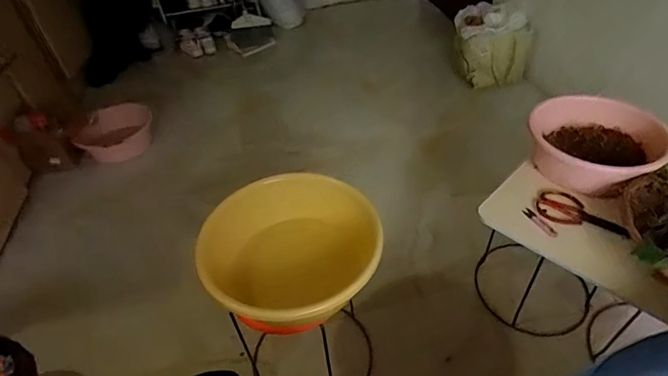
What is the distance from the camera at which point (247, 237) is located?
3.327 ft

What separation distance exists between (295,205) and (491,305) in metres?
0.767

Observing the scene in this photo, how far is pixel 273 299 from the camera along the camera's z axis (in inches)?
37.24

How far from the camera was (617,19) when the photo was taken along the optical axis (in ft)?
5.369

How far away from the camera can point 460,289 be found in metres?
1.289

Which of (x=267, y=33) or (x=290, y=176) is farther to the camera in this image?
(x=267, y=33)

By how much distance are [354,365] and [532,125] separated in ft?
2.788

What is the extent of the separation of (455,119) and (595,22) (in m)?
0.667

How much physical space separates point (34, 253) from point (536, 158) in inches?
72.68

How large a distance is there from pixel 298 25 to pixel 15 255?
166.2cm

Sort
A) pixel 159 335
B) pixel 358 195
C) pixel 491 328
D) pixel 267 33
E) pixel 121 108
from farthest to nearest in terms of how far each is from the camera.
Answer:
pixel 267 33 → pixel 121 108 → pixel 159 335 → pixel 491 328 → pixel 358 195

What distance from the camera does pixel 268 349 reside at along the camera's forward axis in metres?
1.239

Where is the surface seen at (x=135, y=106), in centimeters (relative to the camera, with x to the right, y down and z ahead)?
(-89.5, -36.8, 192.4)

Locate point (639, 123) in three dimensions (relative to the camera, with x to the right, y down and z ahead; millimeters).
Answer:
(780, -164, 1057)

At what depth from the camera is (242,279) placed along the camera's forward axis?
38.23 inches

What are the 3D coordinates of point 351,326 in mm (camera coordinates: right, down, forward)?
(56, 433, 1312)

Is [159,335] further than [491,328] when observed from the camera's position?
Yes

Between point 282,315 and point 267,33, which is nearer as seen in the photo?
point 282,315

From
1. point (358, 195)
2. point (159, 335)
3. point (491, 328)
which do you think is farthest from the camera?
point (159, 335)

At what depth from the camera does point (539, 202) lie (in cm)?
99.9

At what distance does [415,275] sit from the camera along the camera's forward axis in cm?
138.9

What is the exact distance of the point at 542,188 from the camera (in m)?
1.004

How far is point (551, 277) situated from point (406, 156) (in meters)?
0.742
